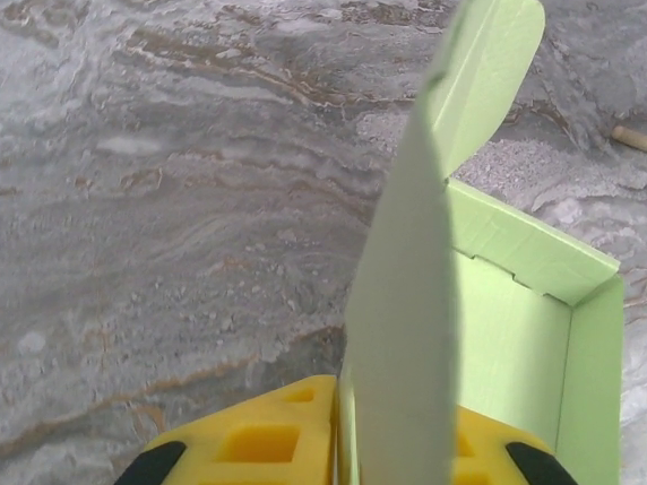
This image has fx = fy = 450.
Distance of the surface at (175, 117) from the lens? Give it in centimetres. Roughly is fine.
27 cm
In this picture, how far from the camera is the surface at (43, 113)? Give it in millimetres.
253 mm
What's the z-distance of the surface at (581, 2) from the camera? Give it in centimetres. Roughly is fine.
41 cm
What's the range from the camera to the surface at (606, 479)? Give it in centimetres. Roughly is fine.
18 cm
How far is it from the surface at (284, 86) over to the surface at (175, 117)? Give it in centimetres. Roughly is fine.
7 cm
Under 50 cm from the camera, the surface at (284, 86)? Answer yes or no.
yes
